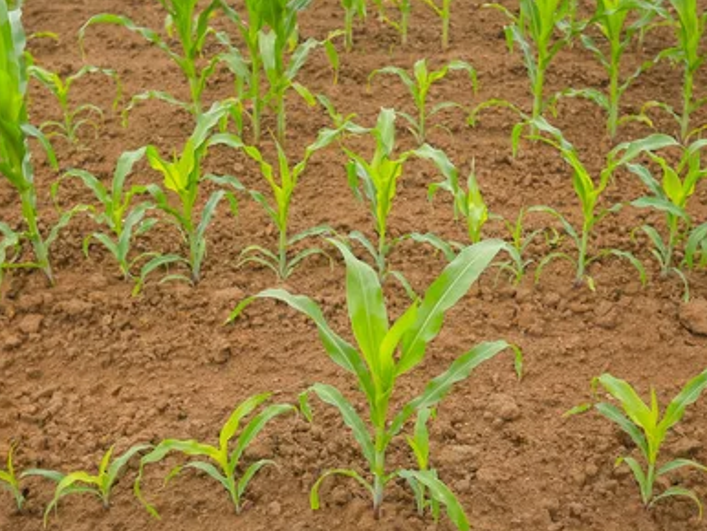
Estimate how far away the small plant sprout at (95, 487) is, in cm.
226.8
